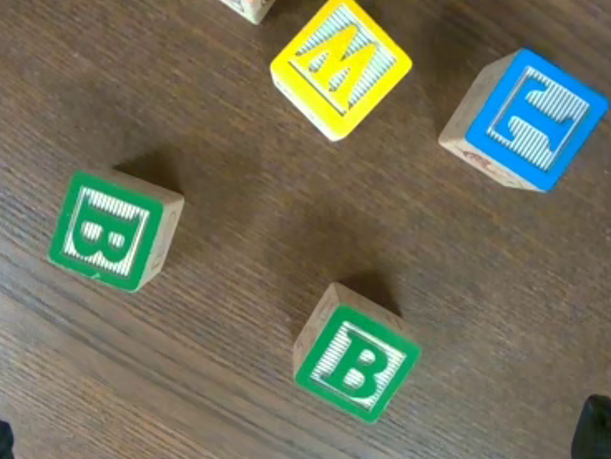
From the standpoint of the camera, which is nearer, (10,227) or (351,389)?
(351,389)

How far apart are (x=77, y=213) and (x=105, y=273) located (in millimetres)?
20

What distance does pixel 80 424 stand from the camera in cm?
20.2

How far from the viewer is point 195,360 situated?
0.199m

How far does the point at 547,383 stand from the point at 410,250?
0.235 ft

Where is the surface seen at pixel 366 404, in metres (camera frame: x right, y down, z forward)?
(0.019, 0.055, 0.169)

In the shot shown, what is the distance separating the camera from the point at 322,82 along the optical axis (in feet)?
0.515

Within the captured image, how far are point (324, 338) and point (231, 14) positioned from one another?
112mm

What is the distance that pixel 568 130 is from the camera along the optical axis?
0.518 feet

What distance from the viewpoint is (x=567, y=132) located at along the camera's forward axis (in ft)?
0.518

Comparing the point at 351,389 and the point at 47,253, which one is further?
the point at 47,253

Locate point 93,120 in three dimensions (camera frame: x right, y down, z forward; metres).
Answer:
(-0.075, -0.038, 0.188)

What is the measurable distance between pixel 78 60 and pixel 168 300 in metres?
0.090

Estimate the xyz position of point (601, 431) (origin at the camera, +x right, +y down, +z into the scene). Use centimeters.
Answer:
(4.5, 3.1, 8.3)

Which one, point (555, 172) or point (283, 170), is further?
point (283, 170)

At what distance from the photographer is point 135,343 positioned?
0.198 metres

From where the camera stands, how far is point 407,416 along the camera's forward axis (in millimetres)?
202

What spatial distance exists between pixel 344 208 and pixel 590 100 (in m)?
0.081

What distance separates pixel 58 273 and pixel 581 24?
20.1cm

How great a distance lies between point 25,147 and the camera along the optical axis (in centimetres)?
18.8

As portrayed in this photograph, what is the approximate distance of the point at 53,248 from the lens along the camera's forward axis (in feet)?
0.532
